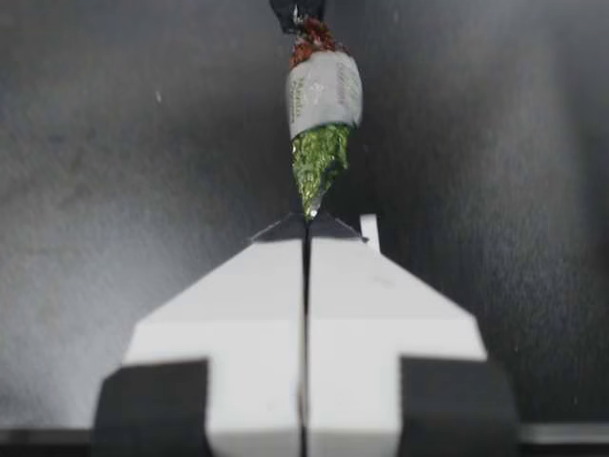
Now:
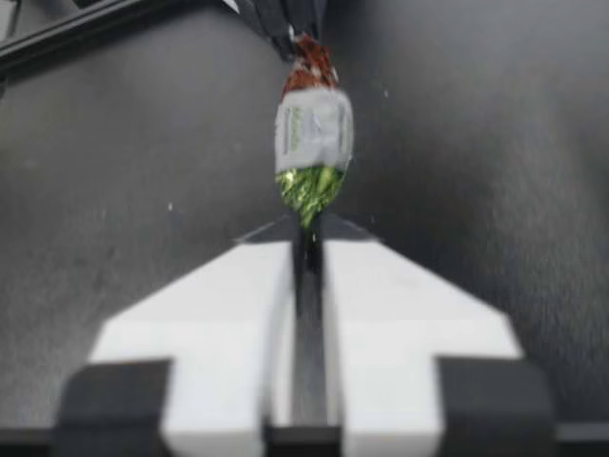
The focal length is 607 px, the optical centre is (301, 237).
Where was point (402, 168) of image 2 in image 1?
[401, 101]
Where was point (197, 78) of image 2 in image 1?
out of view
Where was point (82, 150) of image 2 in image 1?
[63, 14]
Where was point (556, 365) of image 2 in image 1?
[513, 316]
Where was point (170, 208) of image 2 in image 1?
[158, 98]
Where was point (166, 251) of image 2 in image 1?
[150, 143]
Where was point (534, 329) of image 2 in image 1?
[500, 281]
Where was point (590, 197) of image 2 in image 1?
[574, 164]
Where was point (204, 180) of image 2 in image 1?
[196, 73]
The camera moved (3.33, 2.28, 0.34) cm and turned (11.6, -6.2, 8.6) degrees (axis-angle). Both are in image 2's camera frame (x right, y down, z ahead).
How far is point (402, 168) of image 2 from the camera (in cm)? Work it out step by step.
Same point in image 1: (401, 101)
Lens distortion: small
Without the rotation = (401, 101) rotated by (-11.6, 6.2, -8.6) degrees = (454, 206)
Disparity in x = 454 − 402 = 52 px
Pixels from centre = 454 − 301 = 153 px
Depth = (focal length × move right − pixels from centre × move ahead) / disparity = (607 × 3.33 − 153 × 0.34) / 52 = (2021.31 − 52.02) / 52 = 1969.29 / 52 = 37.9 cm
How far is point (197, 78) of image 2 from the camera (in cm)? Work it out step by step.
Same point in image 1: out of view, so can't triangulate
Depth by eye ≈ 48.7 cm
